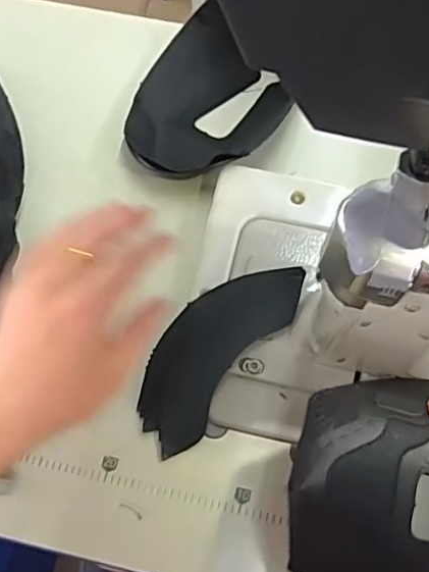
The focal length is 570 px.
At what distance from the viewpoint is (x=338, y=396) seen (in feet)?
1.105

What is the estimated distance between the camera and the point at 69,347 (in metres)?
0.296

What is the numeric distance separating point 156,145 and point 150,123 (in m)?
0.023

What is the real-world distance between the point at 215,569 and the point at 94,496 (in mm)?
99

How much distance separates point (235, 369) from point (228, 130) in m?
0.247

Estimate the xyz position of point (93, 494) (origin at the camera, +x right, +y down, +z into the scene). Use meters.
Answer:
(-0.086, 0.148, 0.393)

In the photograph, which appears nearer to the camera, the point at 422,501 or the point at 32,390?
the point at 32,390

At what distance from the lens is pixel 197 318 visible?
0.445 meters

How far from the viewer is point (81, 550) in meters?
0.373

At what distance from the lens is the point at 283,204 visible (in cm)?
49.8

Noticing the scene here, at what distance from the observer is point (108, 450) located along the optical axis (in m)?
0.412

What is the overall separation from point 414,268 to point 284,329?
0.572 ft

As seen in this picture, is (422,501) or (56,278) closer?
(56,278)

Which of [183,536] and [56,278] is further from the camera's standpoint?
[183,536]

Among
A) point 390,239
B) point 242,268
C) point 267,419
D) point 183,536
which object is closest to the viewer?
point 390,239

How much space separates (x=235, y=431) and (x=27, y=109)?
36.1cm

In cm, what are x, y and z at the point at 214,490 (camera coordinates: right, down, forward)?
(0.0, 14.7, 39.7)

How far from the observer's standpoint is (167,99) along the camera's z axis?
571 millimetres

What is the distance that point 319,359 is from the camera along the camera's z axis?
0.428m

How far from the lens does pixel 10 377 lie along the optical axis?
11.87 inches

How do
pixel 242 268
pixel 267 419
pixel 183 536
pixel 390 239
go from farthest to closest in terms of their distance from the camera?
pixel 242 268 > pixel 267 419 > pixel 183 536 > pixel 390 239

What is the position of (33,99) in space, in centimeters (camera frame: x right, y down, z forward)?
(-17.2, -17.4, 56.8)

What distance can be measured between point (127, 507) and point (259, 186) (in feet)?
0.933
